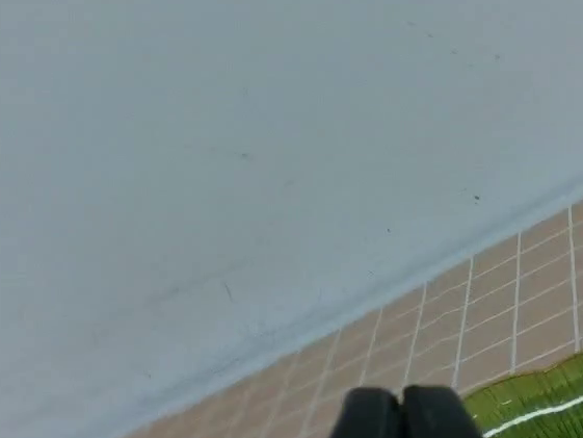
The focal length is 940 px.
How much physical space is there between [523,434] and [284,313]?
27.2 centimetres

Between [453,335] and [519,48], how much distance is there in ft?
0.609

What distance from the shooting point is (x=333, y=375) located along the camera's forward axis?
0.603 metres

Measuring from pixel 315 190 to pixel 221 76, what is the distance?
0.105 m

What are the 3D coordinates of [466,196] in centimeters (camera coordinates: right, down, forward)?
(12.0, -1.6, 64.1)

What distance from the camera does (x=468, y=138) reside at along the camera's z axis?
0.618 metres

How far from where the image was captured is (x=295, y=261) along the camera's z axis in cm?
67.2

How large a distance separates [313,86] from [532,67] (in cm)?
14.1

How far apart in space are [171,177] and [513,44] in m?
0.239

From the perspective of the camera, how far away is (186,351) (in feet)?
2.272

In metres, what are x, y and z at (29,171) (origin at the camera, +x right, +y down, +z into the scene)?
(-0.169, -0.031, 0.624)

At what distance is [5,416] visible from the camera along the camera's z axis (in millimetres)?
719

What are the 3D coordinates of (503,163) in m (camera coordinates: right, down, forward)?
(0.144, -0.037, 0.630)

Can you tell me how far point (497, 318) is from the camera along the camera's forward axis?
0.565m

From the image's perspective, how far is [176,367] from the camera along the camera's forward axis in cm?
69.4

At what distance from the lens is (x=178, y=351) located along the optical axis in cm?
69.4

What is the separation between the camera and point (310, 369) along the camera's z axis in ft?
2.048

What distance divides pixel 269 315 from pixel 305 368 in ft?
0.198
